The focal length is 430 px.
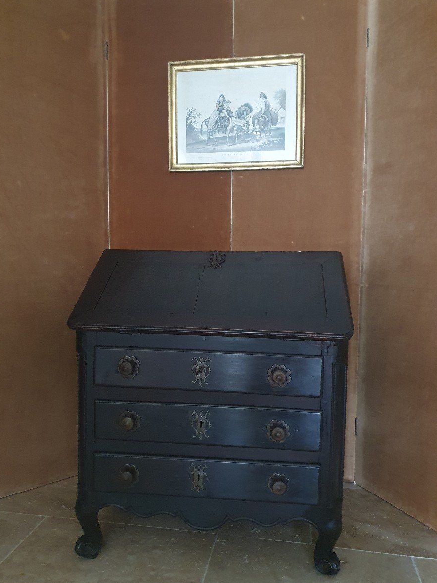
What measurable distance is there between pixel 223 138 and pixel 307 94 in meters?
0.57

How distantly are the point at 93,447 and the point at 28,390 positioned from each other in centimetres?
88

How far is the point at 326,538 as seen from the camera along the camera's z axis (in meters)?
1.88

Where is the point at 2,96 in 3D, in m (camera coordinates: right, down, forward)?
(-1.21, -1.09, 2.42)

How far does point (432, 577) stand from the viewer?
1.90 metres

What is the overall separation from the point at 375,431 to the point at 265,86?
2201 millimetres

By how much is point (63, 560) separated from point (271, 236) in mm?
2048

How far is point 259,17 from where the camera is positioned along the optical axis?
264cm

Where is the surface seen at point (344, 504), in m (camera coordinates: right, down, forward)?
(0.73, 1.23, 2.50)

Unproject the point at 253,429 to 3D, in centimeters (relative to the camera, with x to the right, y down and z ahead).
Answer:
(15, 59, 183)

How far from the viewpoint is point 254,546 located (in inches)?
83.2

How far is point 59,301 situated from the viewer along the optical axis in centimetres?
268

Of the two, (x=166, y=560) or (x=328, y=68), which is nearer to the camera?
(x=166, y=560)

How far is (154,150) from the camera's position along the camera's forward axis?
111 inches

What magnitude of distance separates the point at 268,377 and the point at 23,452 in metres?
1.68

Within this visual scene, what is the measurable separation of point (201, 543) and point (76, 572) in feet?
1.92

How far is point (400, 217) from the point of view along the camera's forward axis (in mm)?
2426

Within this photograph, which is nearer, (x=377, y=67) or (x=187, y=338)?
(x=187, y=338)

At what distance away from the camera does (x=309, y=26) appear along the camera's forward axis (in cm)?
260

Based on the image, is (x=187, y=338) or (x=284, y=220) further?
(x=284, y=220)

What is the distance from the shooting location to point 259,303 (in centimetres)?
191
